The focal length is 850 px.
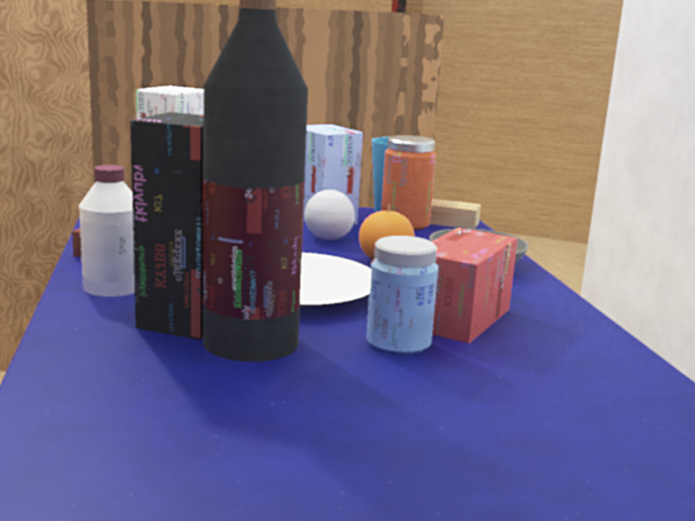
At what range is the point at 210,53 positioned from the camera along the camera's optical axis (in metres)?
1.45

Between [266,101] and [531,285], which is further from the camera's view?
[531,285]

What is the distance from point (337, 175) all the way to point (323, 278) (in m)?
0.26

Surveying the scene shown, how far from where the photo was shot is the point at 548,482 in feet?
1.88

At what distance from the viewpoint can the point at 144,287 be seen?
781 mm

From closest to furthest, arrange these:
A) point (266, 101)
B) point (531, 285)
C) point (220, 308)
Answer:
point (266, 101) → point (220, 308) → point (531, 285)

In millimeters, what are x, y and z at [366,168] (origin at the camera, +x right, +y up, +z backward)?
(35, 169, -1560)

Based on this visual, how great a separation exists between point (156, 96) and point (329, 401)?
592mm

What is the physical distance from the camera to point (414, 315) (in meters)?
0.76

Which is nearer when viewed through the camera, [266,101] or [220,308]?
[266,101]

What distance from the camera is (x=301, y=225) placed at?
2.421 ft

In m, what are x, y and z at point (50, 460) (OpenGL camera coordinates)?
(-0.201, -0.135, -0.564)

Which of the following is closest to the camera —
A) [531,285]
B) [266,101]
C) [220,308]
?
[266,101]

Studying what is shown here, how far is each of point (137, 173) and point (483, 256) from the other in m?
0.33

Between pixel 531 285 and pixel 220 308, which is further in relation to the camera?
pixel 531 285

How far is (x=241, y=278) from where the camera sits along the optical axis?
2.346 feet

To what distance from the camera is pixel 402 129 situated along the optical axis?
155.1 cm

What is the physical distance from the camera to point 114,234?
86.0 centimetres

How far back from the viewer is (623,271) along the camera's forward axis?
1.32 meters

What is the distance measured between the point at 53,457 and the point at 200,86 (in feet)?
3.27

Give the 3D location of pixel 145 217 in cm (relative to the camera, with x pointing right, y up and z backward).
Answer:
(-18.3, 3.9, -76.0)

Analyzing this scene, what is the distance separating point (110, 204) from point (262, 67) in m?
0.27

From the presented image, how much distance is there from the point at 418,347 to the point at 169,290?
9.22 inches
